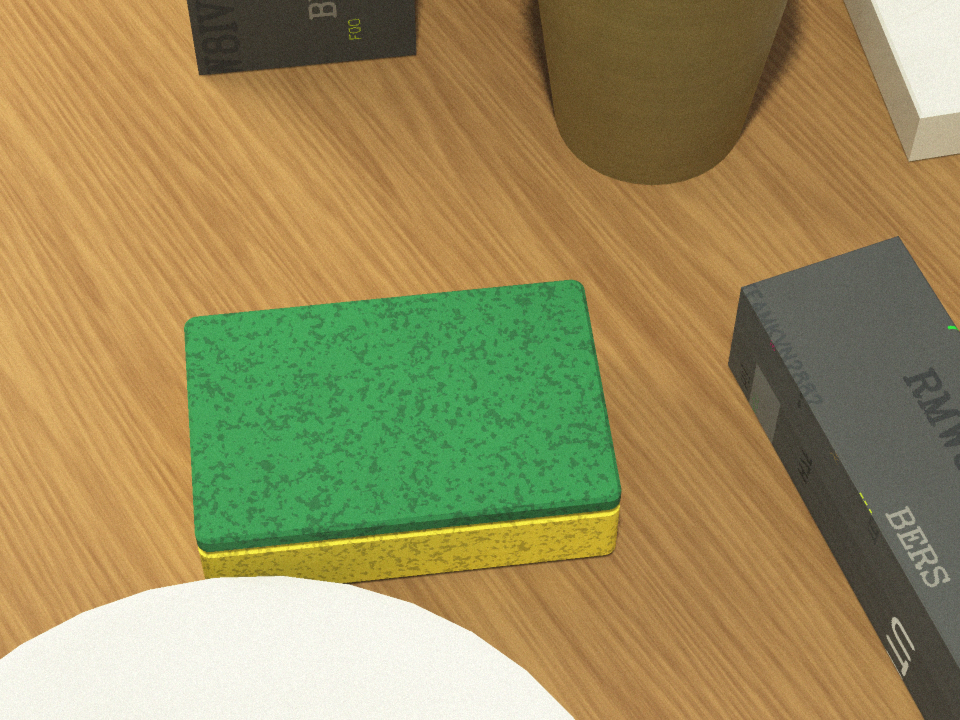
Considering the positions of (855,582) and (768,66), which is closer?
(855,582)

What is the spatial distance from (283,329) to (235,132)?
0.100 metres

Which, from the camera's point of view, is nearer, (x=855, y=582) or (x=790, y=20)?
(x=855, y=582)

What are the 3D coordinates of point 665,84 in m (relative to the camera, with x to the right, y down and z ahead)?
(0.050, -0.075, 0.573)

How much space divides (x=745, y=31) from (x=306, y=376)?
14.8 centimetres

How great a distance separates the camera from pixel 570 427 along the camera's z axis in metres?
0.535

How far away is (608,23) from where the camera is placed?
21.84 inches

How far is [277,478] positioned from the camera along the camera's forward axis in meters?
0.527

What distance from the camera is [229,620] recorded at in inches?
20.41

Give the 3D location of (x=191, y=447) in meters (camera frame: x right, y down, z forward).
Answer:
(-0.073, 0.022, 0.533)

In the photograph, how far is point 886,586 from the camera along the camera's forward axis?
1.701 feet

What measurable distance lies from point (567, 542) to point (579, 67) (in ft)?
0.439

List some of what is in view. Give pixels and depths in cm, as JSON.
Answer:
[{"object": "sponge", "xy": [400, 435], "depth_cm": 53.4}]

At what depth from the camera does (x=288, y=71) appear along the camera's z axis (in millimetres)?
643

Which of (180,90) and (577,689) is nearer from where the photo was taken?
(577,689)

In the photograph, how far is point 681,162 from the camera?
609mm

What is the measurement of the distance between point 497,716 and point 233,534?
78 millimetres

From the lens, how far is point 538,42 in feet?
2.133
